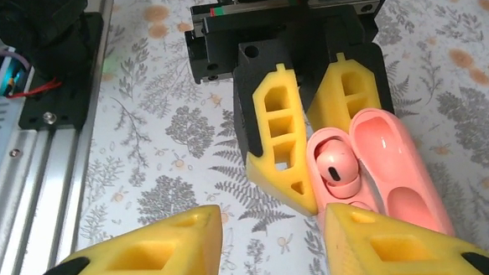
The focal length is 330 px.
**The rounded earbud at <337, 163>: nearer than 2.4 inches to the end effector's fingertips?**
Yes

